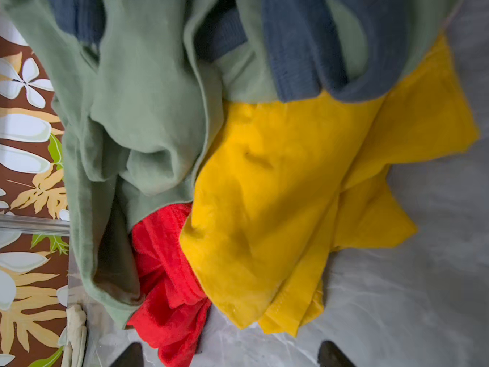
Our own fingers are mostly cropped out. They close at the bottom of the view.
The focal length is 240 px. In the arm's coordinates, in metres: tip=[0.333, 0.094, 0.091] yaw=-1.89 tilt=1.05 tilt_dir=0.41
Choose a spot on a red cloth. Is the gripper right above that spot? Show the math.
Red cloth: at (168, 322)
Spot straight below the gripper: (328, 327)
Offset right in the picture ≈ -0.113 m
Offset up in the picture ≈ -0.006 m, after correcting for the viewing angle (in raw pixels, the point is above the landing spot)
Picture right, in the arm's axes = (cos(yaw), sin(yaw)) = (cos(-1.89), sin(-1.89)) = (-0.314, -0.949)
Picture up, in the arm's axes = (-sin(yaw), cos(yaw)) = (0.949, -0.314)
Move = offset right · picture right + offset up · picture up = -0.113 · (-0.314, -0.949) + (-0.006) · (0.949, -0.314) = (0.030, 0.109) m
Goal = tip + move = (0.333, 0.094) + (0.030, 0.109) = (0.363, 0.203) m
Distance to move = √(0.030² + 0.109²) = 0.113 m
Lined up (within 0.02 m)? 0.113 ≥ 0.02, so no
